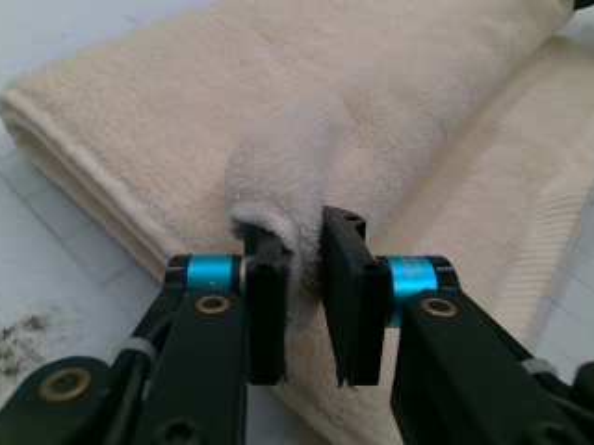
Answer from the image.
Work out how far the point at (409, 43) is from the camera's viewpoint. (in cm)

approximately 20.0 centimetres

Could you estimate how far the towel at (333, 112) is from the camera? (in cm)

approximately 14.8 centimetres

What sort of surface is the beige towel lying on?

A pale surface with grid lines

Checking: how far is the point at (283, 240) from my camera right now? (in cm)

approximately 9.4 centimetres

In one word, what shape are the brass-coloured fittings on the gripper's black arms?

Round

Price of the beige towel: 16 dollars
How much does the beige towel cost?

The beige towel costs 16 dollars.

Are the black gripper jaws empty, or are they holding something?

Holding part of the towel

